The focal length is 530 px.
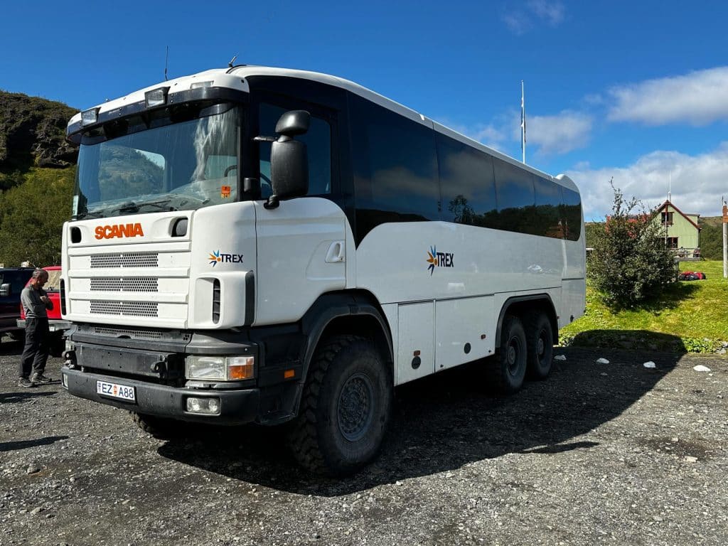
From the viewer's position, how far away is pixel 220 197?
3.79 metres

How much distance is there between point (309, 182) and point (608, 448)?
392cm

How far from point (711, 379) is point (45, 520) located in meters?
9.51

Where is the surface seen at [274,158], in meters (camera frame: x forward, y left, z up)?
(3.73, 0.64, 0.81)

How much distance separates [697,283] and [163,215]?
14.8 metres

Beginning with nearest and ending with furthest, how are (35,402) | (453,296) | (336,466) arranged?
1. (336,466)
2. (453,296)
3. (35,402)

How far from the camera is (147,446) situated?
17.2ft

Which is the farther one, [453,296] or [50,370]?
[50,370]

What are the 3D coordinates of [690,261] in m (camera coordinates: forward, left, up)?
(49.19, -30.47, 1.09)

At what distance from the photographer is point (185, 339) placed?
384 cm

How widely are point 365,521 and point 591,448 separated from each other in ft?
8.98

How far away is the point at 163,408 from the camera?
12.4 ft

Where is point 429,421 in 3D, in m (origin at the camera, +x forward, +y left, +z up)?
(6.23, -0.77, -1.76)

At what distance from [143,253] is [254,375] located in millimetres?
1291

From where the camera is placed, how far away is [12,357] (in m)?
11.6

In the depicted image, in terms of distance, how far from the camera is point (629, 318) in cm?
1378

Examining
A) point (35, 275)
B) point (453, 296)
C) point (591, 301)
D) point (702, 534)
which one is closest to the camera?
point (702, 534)

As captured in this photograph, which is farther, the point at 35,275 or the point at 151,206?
the point at 35,275

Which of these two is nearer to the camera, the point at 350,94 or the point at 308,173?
the point at 308,173

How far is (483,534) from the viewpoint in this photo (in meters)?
3.49

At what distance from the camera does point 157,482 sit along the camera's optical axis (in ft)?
14.3

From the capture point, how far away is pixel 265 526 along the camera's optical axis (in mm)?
3576

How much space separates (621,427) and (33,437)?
21.3 feet
